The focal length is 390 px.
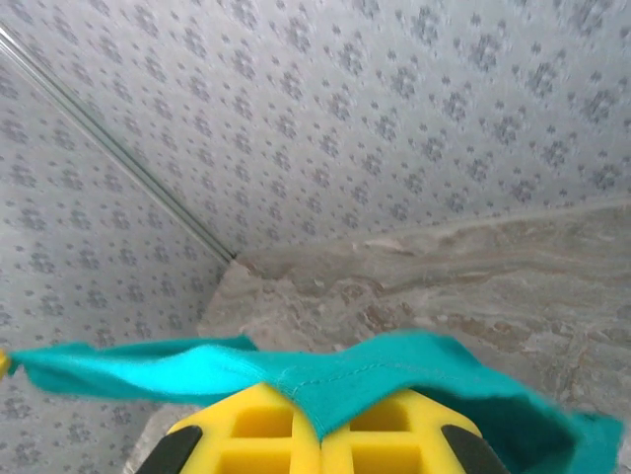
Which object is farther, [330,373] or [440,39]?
[440,39]

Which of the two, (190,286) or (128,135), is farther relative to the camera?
(190,286)

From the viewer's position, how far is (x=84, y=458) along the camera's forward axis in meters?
0.77

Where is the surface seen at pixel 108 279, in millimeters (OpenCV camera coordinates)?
(-464, 95, 853)

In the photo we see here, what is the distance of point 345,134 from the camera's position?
2.249ft

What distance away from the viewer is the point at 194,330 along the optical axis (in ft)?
3.16

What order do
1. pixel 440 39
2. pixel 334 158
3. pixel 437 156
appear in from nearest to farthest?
pixel 440 39 < pixel 437 156 < pixel 334 158

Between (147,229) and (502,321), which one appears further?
(147,229)

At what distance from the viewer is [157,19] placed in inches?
24.48

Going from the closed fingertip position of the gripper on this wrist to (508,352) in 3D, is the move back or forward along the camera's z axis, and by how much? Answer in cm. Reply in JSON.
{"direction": "forward", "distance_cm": 43.9}

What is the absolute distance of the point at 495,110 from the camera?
567 millimetres

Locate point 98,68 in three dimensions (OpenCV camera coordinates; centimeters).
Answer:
(-42.4, -32.7, 73.9)

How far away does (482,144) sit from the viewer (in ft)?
2.02

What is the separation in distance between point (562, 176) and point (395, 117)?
285 millimetres

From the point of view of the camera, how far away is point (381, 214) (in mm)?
814

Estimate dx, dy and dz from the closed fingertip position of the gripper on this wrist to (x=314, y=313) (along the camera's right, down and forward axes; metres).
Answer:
(-0.007, 0.118, 0.686)

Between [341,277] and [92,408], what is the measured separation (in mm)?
585

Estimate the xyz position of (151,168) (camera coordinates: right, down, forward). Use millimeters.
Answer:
(-405, -169, 937)

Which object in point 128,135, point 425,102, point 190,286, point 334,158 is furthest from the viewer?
point 190,286

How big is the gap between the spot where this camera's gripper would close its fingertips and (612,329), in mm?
548

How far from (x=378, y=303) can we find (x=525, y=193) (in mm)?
321

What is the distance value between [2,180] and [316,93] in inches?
24.01

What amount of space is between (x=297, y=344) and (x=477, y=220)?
415 millimetres

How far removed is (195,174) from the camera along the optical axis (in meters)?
0.90

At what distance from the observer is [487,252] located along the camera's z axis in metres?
0.66

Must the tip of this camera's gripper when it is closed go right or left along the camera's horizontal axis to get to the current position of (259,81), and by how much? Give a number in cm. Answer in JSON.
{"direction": "left", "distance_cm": 9.8}

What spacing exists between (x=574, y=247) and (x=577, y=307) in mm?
107
